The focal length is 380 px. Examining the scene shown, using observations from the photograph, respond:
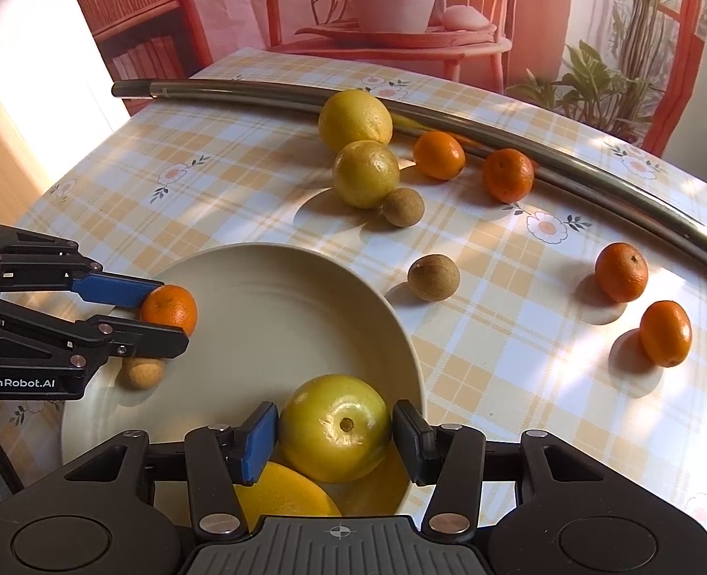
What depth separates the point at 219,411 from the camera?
19.1 centimetres

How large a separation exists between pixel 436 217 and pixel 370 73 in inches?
10.25

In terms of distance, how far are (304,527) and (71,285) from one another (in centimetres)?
19.1

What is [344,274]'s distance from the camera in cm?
20.6

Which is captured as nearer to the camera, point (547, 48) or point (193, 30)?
point (193, 30)

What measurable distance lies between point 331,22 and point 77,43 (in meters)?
0.854

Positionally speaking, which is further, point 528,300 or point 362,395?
point 528,300

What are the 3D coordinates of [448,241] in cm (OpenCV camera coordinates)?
(6.2, -3.0, 25.0)

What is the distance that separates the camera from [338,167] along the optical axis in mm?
251

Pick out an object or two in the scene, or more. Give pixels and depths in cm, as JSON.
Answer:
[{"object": "yellow-green round fruit", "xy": [335, 426], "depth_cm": 12.7}, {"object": "small brown fruit", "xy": [143, 371], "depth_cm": 18.9}, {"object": "cream plate", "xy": [301, 258], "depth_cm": 21.7}, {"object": "orange tangerine", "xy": [173, 305], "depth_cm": 19.6}, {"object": "long metal pipe", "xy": [563, 172], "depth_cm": 25.4}, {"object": "large yellow fruit", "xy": [280, 494], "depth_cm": 12.2}]

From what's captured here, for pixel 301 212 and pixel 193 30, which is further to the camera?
pixel 193 30

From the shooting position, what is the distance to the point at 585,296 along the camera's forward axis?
216 millimetres

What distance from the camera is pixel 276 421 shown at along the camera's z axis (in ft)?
0.432

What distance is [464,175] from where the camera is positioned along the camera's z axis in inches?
11.30

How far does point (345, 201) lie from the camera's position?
0.264m

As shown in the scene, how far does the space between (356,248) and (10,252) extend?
21.6 centimetres

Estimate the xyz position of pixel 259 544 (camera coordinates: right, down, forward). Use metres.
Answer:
(-0.014, 0.040, 0.050)

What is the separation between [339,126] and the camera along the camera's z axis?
0.274 metres
